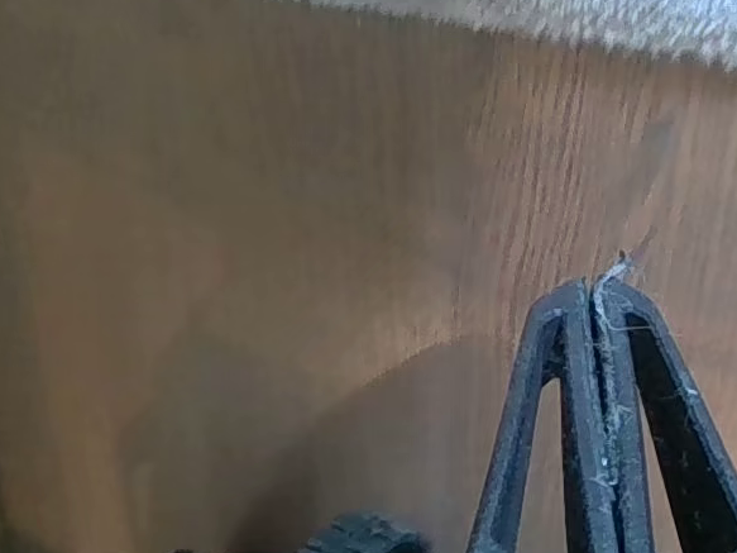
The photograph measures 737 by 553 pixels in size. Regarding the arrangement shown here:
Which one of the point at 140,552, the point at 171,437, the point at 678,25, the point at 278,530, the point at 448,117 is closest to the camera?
the point at 678,25

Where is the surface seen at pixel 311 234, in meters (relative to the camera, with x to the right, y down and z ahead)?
(-0.038, -0.029, 0.608)

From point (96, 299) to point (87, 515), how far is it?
0.283 metres

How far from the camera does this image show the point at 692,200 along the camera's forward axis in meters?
0.419

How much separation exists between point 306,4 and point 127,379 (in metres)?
0.419

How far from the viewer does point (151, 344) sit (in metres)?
0.772

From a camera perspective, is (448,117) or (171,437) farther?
(171,437)

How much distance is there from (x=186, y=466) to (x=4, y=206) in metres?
0.298

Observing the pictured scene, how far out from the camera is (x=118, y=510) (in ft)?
2.937

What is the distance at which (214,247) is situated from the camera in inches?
26.72

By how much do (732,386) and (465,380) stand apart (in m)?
0.186

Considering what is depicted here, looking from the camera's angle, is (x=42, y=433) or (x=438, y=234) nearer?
(x=438, y=234)

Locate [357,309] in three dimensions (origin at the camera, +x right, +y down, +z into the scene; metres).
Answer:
(-0.006, 0.025, 0.600)

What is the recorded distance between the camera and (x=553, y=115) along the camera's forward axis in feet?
1.508

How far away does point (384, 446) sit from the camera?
24.51 inches

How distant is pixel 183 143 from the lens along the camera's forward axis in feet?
2.180

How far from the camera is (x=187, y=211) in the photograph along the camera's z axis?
68.6 centimetres

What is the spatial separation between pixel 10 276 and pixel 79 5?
1.018 feet

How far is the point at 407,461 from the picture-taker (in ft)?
2.009

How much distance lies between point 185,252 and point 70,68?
0.563 ft

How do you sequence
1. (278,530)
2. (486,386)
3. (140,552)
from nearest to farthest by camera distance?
(486,386) < (278,530) < (140,552)

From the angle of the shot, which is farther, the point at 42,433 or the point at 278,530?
the point at 42,433

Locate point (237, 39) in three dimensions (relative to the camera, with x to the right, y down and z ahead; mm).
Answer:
(-86, -160, 597)
